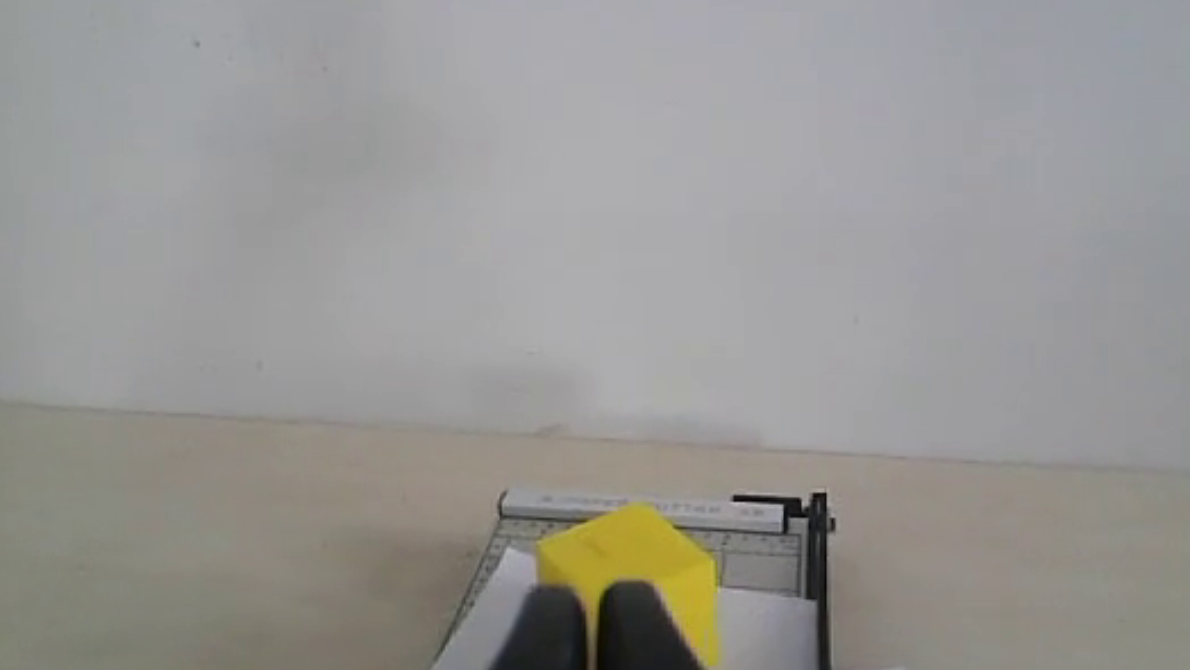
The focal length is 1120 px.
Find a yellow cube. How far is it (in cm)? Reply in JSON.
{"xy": [627, 546], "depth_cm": 51.8}
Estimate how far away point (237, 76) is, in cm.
73.9
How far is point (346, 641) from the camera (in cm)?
62.6
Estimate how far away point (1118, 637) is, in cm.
58.9
